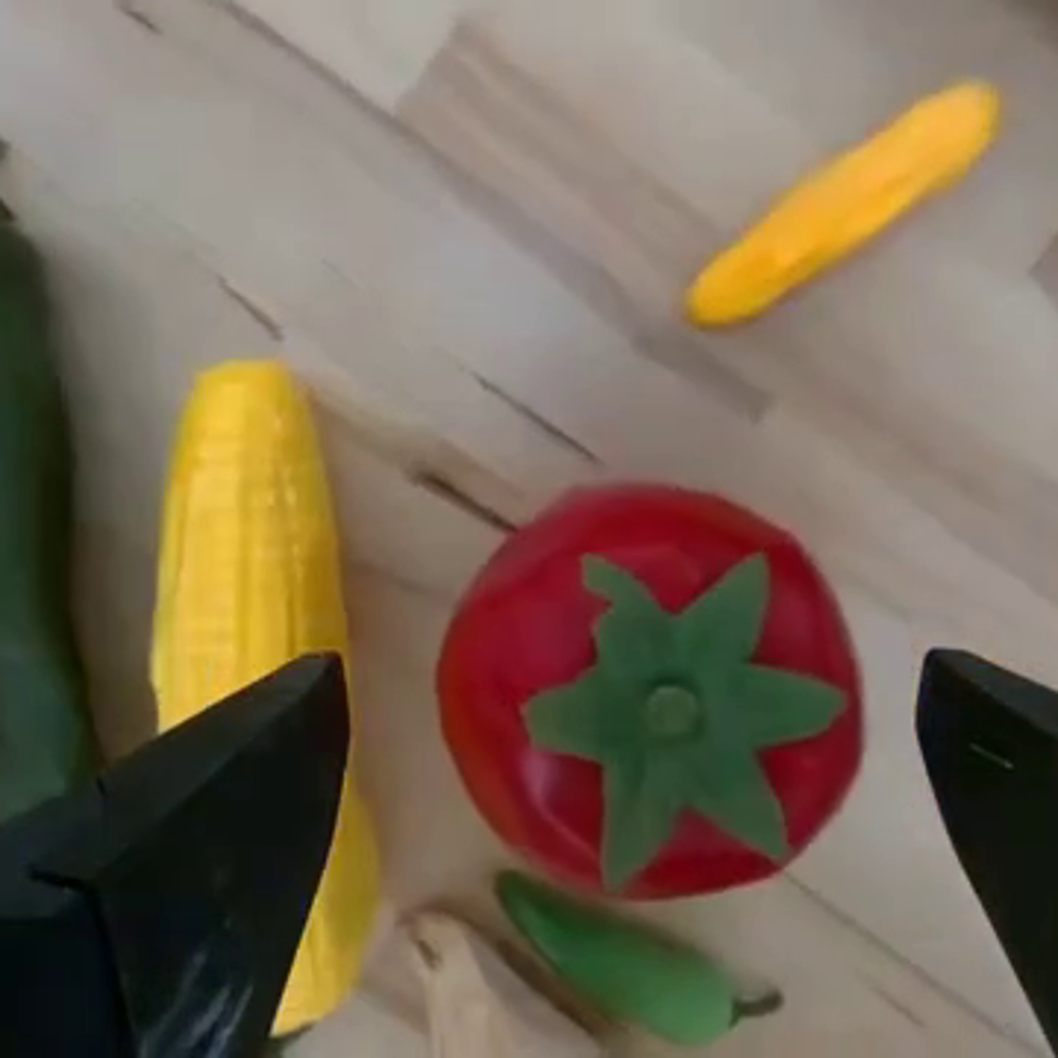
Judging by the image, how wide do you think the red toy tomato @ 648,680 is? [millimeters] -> 61 mm.
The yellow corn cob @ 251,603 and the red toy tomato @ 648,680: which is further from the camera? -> The yellow corn cob.
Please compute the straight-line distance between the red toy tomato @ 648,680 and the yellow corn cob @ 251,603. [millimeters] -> 72 mm.
